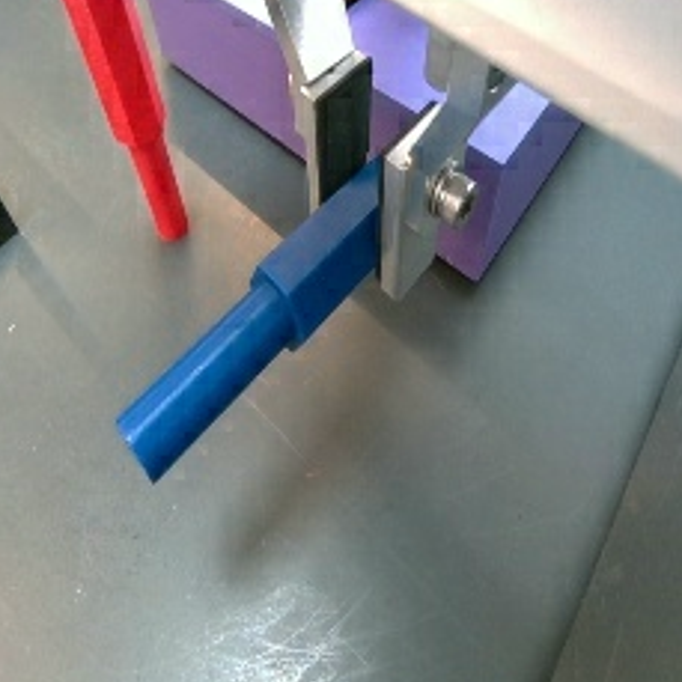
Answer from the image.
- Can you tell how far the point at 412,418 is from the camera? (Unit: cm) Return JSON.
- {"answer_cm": 18.3}
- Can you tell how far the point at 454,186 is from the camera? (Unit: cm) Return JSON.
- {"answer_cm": 12.2}
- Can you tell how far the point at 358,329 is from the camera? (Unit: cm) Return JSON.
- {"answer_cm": 20.2}
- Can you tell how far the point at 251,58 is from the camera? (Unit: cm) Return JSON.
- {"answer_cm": 23.3}
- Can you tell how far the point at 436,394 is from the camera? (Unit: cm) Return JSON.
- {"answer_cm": 18.7}
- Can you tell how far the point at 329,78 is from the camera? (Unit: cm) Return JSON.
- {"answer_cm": 13.7}
